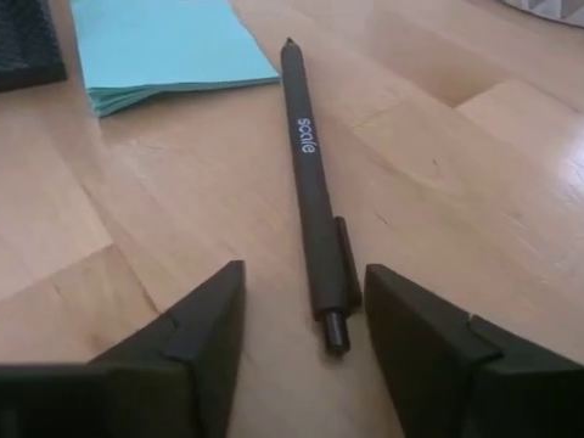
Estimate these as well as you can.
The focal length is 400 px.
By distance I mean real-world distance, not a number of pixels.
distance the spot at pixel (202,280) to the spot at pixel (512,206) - 0.101m
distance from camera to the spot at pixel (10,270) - 0.103m
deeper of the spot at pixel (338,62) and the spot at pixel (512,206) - the spot at pixel (338,62)
